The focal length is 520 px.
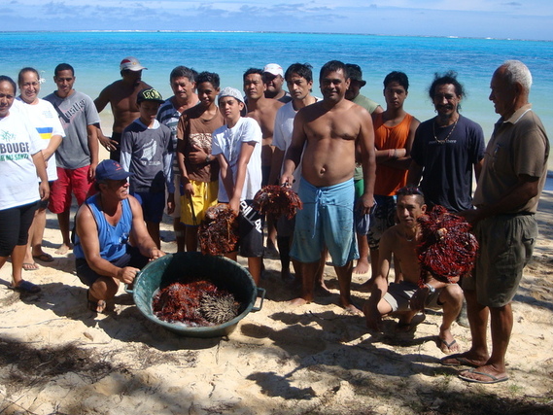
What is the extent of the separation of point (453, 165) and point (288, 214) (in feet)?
4.59

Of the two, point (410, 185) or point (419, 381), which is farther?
point (410, 185)

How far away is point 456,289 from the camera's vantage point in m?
3.91

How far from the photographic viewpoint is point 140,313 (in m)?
4.47

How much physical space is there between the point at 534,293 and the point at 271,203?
269cm

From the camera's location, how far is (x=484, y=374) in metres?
3.60

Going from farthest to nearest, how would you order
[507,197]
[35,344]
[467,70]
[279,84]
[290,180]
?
[467,70]
[279,84]
[290,180]
[35,344]
[507,197]

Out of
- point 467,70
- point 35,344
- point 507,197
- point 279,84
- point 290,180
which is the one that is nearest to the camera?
point 507,197

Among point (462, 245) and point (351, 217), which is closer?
point (462, 245)

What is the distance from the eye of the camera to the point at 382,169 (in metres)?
5.11

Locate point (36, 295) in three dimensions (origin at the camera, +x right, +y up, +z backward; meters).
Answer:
(-2.19, -0.81, -4.71)

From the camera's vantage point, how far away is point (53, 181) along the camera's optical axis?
554 centimetres

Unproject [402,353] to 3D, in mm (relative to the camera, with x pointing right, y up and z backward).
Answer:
(945, -1092, -4002)

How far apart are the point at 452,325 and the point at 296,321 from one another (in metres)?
1.29

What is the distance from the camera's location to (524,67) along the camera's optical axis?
3.18 m

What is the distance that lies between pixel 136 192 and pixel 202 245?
1157 millimetres

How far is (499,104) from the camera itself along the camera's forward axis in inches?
132

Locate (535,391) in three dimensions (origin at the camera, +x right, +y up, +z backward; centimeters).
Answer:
(169, -120, -353)

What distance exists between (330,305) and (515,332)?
4.95 feet

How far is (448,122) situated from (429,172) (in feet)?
1.43

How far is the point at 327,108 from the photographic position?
448 cm

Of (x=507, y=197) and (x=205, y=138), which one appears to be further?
(x=205, y=138)

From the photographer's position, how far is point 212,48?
61.3 meters
